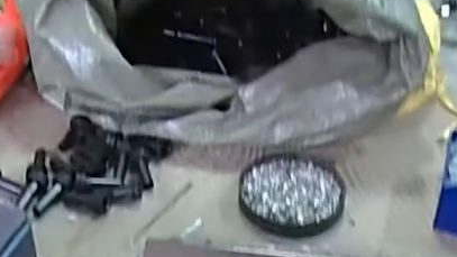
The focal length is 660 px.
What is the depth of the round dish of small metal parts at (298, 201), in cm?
53.0
